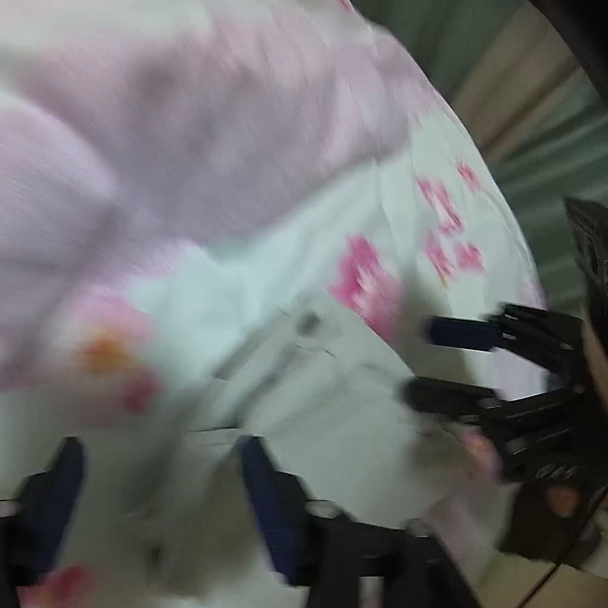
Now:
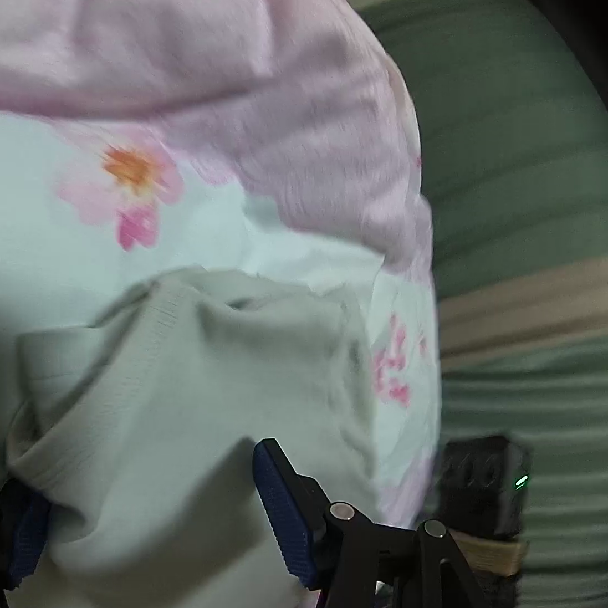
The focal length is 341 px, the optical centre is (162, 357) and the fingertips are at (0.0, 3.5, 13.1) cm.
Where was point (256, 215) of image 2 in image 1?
[226, 253]
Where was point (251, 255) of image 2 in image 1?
[246, 296]
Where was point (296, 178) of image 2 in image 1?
[230, 202]
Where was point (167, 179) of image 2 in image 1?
[130, 326]
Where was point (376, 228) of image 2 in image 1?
[342, 164]
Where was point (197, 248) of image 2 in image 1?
[198, 344]
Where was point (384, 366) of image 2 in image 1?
[440, 240]
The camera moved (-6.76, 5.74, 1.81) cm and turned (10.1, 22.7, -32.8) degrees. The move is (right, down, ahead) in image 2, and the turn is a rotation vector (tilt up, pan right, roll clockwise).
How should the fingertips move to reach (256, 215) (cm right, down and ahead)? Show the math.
In image 1: (226, 253)
Lens distortion: noticeable, but triangulation still works here
Without the rotation = (226, 253) rotated by (-10.1, -22.7, 32.8) degrees = (124, 326)
Shift in x = 124 - 256 = -132 px
Pixels from centre = 124 - 162 = -38 px
Depth = (focal length * move right - pixels from centre * move ahead) / shift = (341 * (-6.76) - (-38) * 1.81) / (-132) = (-2305.16 - (-68.78)) / (-132) = -2236.38 / (-132) = 16.9 cm
Right of the camera ~ 5.2 cm
Down from the camera ~ -7.8 cm
From the fingertips = (right, down, depth) - fingertips = (5.2, -7.8, 16.9) - (0.0, 3.5, 13.1) = (5.2, -11.3, 3.8) cm
Is that point where the fingertips would close? no
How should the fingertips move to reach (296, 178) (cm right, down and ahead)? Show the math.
In image 1: (230, 202)
Lens distortion: too large to triangulate
Depth ~ 14.9 cm
Right of the camera ~ 7.0 cm
Down from the camera ~ -9.3 cm
From the fingertips = (right, down, depth) - fingertips = (7.0, -9.3, 14.9) - (0.0, 3.5, 13.1) = (7.0, -12.8, 1.8) cm
Is that point where the fingertips would close? no
